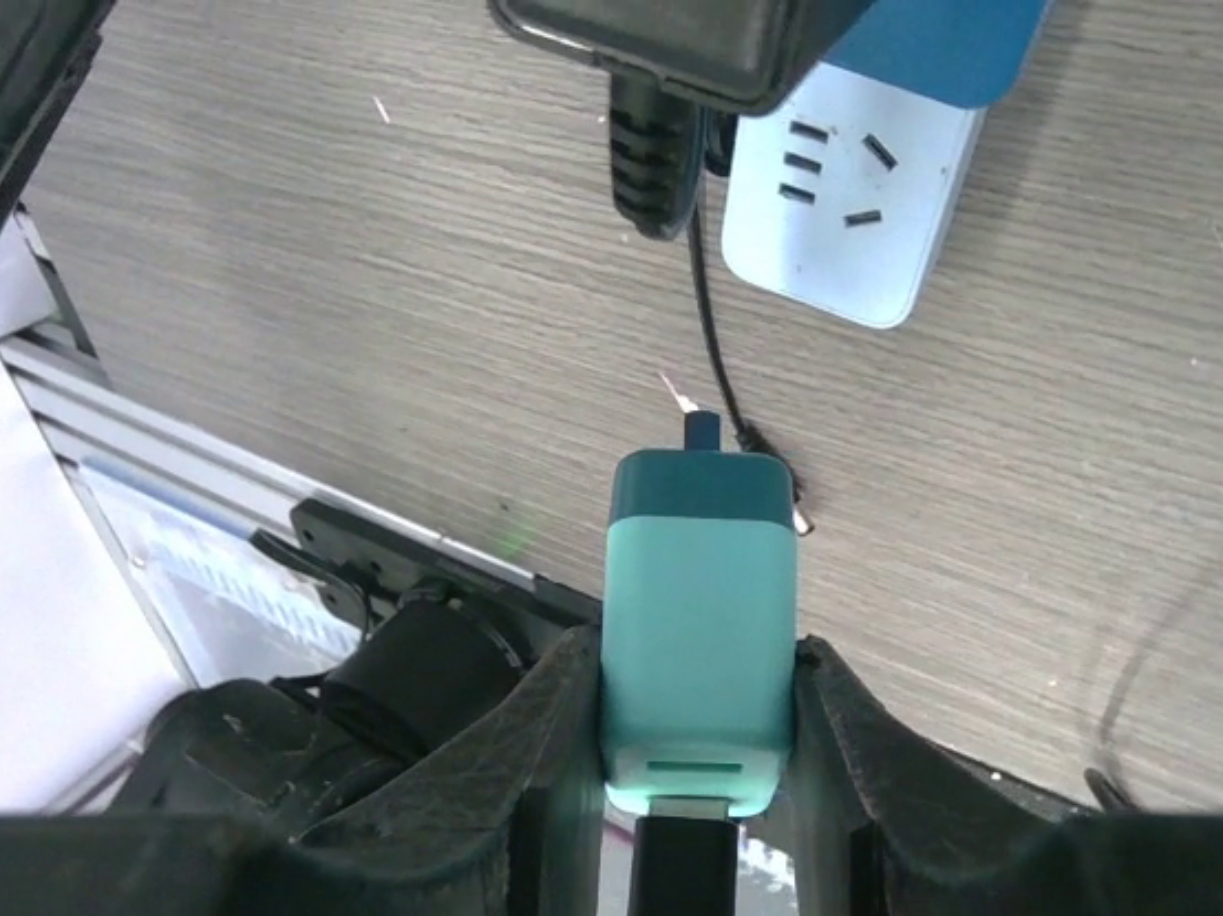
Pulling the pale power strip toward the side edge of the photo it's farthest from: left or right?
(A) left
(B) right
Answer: A
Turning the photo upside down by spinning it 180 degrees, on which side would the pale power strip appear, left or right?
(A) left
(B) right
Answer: A
